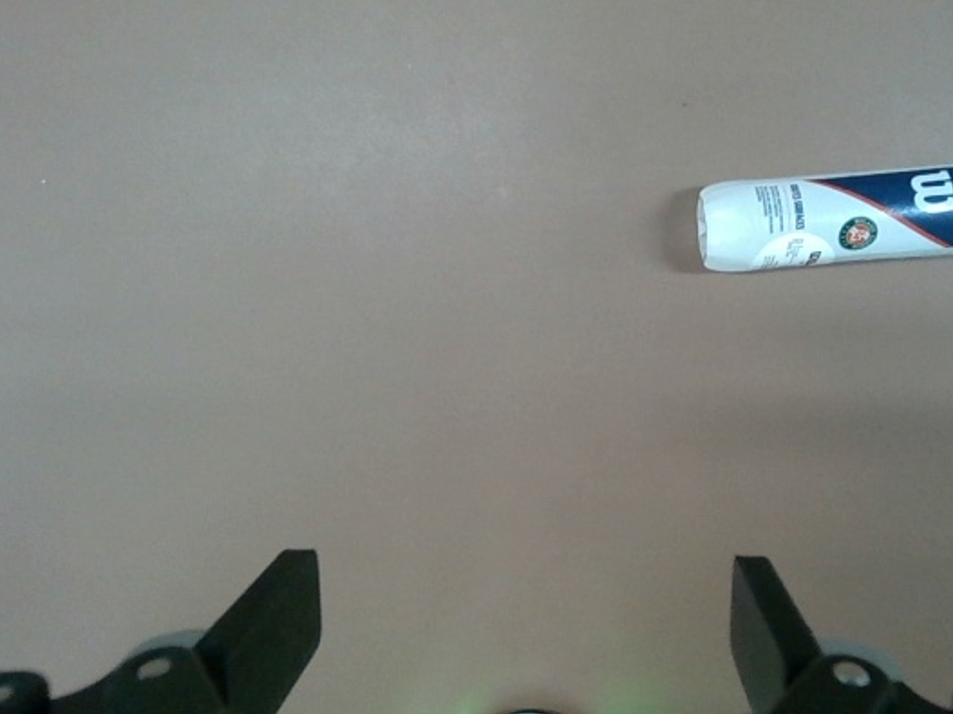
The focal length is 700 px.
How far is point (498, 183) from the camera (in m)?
0.631
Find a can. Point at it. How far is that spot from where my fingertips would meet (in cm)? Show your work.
Where the fingertips would meet: at (527, 596), depth ~ 16.4 cm
Can: at (888, 214), depth ~ 54.6 cm
Forward = object depth - fingertip depth = 54.6 - 16.4 = 38.2 cm
Right of the fingertips ~ 25.8 cm
Down from the fingertips ~ -15.4 cm
Total distance = sqrt(forward**2 + right**2 + down**2) = sqrt(38.2**2 + 25.8**2 + (-15.4)**2) = 48.6 cm
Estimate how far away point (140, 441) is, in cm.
69.4
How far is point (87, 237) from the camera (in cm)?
66.2
